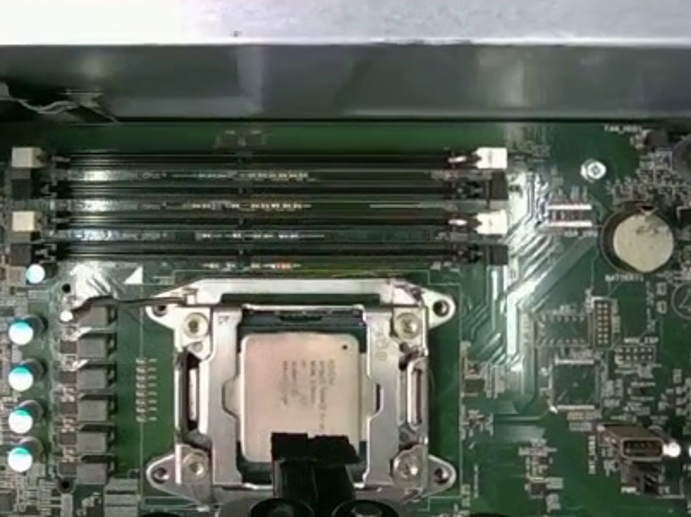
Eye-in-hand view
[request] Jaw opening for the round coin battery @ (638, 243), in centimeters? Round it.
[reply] 2 centimeters
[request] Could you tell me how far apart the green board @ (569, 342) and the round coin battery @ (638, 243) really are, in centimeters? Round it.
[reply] 4 centimeters
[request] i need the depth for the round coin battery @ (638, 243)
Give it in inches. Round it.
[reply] 9 inches
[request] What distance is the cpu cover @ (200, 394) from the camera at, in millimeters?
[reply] 222 millimeters
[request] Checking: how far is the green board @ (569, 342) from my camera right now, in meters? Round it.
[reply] 0.23 meters
